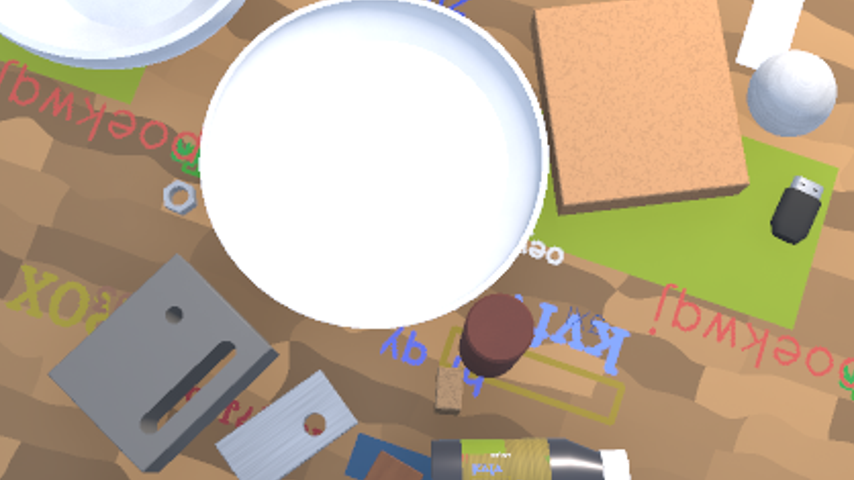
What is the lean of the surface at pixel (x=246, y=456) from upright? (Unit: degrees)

90°

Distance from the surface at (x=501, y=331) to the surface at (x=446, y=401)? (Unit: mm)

51 mm

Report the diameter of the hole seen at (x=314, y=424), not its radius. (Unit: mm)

12 mm

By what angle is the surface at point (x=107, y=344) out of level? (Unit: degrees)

0°

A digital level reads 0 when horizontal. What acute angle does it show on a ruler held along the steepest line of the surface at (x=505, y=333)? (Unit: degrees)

0°

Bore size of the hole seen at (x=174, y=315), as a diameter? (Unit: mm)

9 mm

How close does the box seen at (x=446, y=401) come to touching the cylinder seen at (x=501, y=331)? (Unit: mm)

6 mm

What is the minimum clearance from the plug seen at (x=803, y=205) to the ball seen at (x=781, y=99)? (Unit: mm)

22 mm

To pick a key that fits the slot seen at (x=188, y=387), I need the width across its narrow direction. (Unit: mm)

11 mm

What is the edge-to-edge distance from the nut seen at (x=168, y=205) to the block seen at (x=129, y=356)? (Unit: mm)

28 mm

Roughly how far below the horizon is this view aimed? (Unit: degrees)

77°

